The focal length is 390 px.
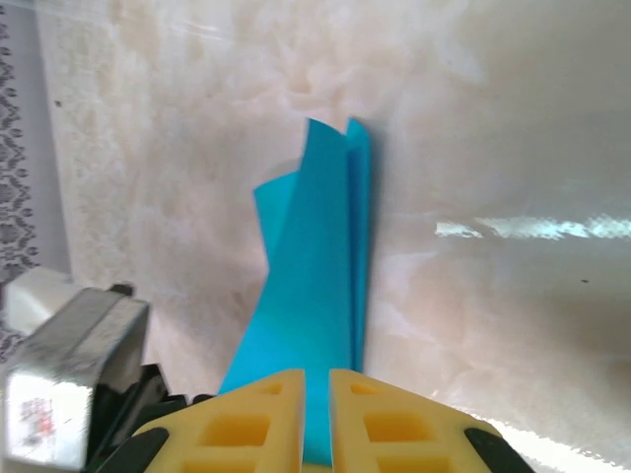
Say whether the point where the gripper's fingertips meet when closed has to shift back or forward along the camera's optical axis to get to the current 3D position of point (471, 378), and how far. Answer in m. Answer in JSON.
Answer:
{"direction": "forward", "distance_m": 0.023}

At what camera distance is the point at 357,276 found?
0.142 meters

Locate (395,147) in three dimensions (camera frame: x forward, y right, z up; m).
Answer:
(0.127, 0.026, 0.031)

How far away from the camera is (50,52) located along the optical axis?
0.511 meters

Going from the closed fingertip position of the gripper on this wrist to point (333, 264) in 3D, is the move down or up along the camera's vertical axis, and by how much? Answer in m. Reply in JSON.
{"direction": "up", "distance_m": 0.027}

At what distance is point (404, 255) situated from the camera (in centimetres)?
13.0

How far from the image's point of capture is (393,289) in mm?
134

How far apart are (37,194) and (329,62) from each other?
23.80 inches

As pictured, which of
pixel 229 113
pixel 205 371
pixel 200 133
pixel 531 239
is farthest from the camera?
pixel 205 371

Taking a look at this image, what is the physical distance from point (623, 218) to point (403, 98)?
69 mm

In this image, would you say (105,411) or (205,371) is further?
(205,371)

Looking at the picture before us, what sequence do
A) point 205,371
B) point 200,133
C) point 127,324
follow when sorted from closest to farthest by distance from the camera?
point 127,324 → point 200,133 → point 205,371

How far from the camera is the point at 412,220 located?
0.413ft

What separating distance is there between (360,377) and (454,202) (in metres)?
0.060

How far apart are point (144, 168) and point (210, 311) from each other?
133mm

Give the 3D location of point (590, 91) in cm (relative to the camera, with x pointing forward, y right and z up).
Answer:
(8.7, 6.2, 3.4)

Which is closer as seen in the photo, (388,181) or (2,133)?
(388,181)

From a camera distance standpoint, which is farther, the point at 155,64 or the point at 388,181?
the point at 155,64

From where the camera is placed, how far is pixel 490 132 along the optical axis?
10.4 cm

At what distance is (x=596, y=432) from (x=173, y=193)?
24.9cm

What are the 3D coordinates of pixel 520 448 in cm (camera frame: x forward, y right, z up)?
(10.7, 5.7, -5.8)

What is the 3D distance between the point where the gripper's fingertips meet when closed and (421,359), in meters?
0.049

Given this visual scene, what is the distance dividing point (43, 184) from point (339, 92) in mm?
606

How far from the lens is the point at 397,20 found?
12.1 cm

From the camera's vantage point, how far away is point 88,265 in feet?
1.582

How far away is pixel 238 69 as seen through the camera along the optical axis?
18.9 centimetres

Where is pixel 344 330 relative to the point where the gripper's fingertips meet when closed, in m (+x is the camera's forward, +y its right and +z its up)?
(0.045, 0.010, 0.003)
